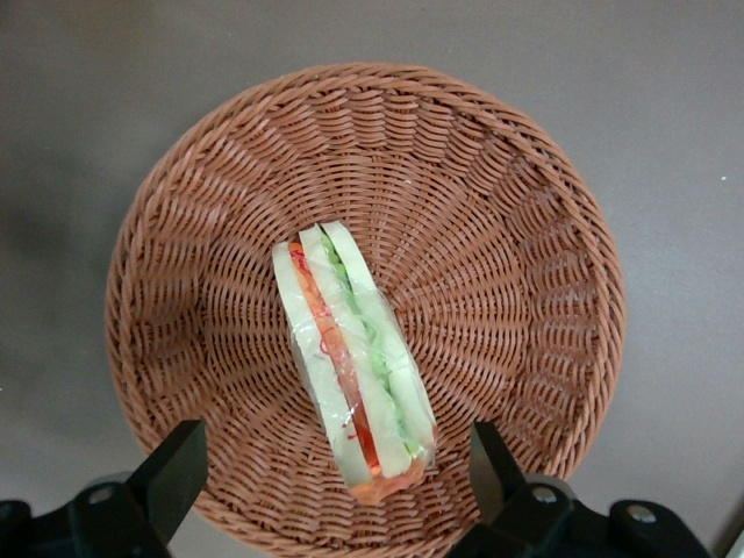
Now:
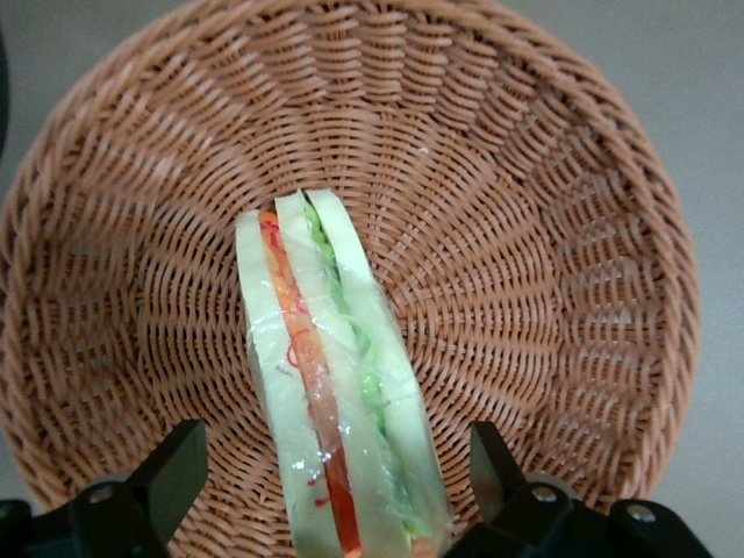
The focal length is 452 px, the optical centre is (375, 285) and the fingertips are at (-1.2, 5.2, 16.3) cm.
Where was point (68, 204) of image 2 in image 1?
[152, 252]
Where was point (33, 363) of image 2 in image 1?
[140, 368]
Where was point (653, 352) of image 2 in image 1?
[593, 321]
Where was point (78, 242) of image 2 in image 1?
[160, 278]
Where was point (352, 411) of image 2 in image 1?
[367, 379]
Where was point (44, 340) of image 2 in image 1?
[145, 351]
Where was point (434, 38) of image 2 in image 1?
[404, 104]
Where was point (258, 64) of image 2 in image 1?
[277, 135]
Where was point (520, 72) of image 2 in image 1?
[471, 123]
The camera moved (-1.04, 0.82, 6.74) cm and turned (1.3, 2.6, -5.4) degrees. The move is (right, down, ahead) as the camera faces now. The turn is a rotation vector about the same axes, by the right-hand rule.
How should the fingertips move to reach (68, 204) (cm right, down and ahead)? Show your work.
Same point in image 1: (152, 252)
Lens distortion: small
With the camera's turn undone = (152, 252) rotated by (-1.3, -2.6, 5.4) degrees = (130, 239)
Parallax in x = 130 - 68 = 62 px
Pixels from centre = 130 - 375 = -245 px
Depth = (focal length × move right - pixels from centre × move ahead) / parallax = (452 × (-1.04) - (-245) × 6.74) / 62 = (-470.08 - (-1651.3)) / 62 = 1181.22 / 62 = 19.1 cm
Right of the camera = (x - centre x) × depth / focal length = (68 - 375) × 19.1 / 452 = -13.0 cm
Down from the camera = (y - centre y) × depth / focal length = (204 - 285) × 19.1 / 452 = -3.4 cm
From the fingertips = (right, down, depth) - fingertips = (-13.0, -3.4, 19.1) - (-1.2, 5.2, 16.3) = (-11.8, -8.6, 2.8) cm
Between the fingers? no
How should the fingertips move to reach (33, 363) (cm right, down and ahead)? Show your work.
Same point in image 1: (140, 368)
Lens distortion: small
With the camera's turn undone = (140, 368) rotated by (-1.3, -2.6, 5.4) degrees = (105, 357)
Parallax in x = 105 - 33 = 72 px
Pixels from centre = 105 - 375 = -270 px
Depth = (focal length × move right - pixels from centre × move ahead) / parallax = (452 × (-1.04) - (-270) × 6.74) / 72 = (-470.08 - (-1819.8)) / 72 = 1349.72 / 72 = 18.7 cm
Right of the camera ≈ -14.3 cm
Down from the camera ≈ 3.3 cm
From the fingertips = (right, down, depth) - fingertips = (-14.3, 3.3, 18.7) - (-1.2, 5.2, 16.3) = (-13.1, -1.9, 2.4) cm
Between the fingers? no
